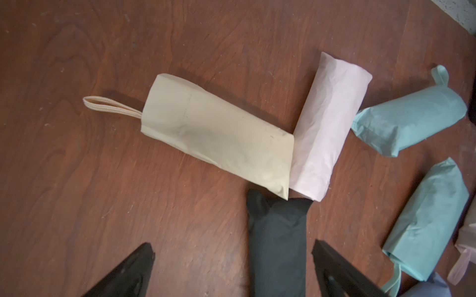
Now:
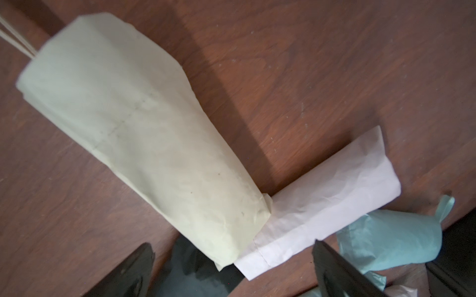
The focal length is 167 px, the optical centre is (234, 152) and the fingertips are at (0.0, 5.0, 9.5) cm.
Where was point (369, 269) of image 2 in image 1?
[403, 145]
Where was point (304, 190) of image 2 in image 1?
[306, 114]
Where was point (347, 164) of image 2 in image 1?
[319, 81]
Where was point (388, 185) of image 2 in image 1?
[353, 71]
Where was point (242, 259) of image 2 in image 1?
[298, 183]
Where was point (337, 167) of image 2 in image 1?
[315, 87]
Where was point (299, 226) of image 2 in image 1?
[318, 132]
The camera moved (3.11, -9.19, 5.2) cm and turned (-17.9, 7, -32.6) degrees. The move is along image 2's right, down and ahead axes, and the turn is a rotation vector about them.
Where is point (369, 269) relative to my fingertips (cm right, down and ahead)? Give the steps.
In image 1: (403, 145)
Lens distortion: small, but non-square pixels can throw off triangulation
Estimated depth ≈ 17.9 cm
Right of the camera ≈ 14.6 cm
Down from the camera ≈ 11.7 cm
From the fingertips = (right, down, depth) − fingertips = (14.6, 11.7, 17.9) − (0.0, 5.0, 9.5) = (14.6, 6.7, 8.4) cm
Would the fingertips close on that exact spot? no
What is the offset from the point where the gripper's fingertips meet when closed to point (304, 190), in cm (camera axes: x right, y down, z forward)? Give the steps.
In image 1: (306, 114)
Lens distortion: small
Without the rotation = (306, 114) rotated by (17.9, -7, 32.6) degrees = (312, 103)
Parallax in y = 103 − 190 = -87 px
Pixels from centre = 103 − 152 = -49 px
Depth = (focal length × move down − pixels from centre × move ahead) ÷ parallax = (167 × (-9.19) − (-49) × 5.2) ÷ (-87) = (-1534.73 − (-254.8)) ÷ (-87) = -1279.93 ÷ (-87) = 14.7 cm
Right of the camera ≈ 6.1 cm
Down from the camera ≈ 3.1 cm
From the fingertips = (right, down, depth) − fingertips = (6.1, 3.1, 14.7) − (0.0, 5.0, 9.5) = (6.1, -1.9, 5.2) cm
Would the fingertips close on that exact spot? no
